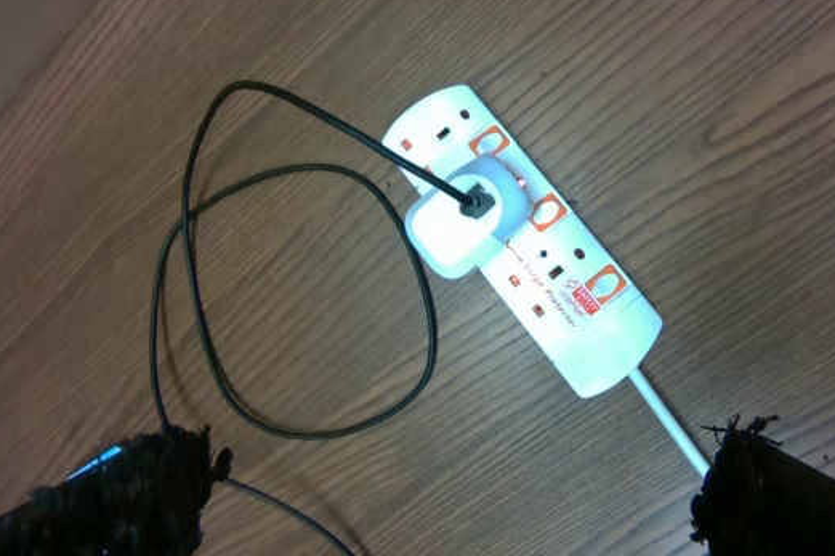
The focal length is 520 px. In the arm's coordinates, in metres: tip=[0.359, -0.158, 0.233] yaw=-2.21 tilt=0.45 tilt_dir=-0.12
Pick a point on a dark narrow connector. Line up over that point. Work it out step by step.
Dark narrow connector: pixel (475, 210)
Going straight down, the gripper lands at: (552, 311)
Offset right in the picture: about -0.037 m
Offset up in the picture: about 0.056 m
Picture right, in the arm's axes = (cos(yaw), sin(yaw)) = (cos(-2.21), sin(-2.21)) = (-0.597, -0.803)
Picture up, in the arm's axes = (-sin(yaw), cos(yaw)) = (0.803, -0.597)
Move = offset right * picture right + offset up * picture up = -0.037 * (-0.597, -0.803) + 0.056 * (0.803, -0.597) = (0.067, -0.004) m
Goal = tip + move = (0.359, -0.158) + (0.067, -0.004) = (0.426, -0.162) m
Distance to move = sqrt(0.067^2 + (-0.004)^2) = 0.067 m
Lined up already (within 0.02 m)? 0.067 >= 0.02, so no
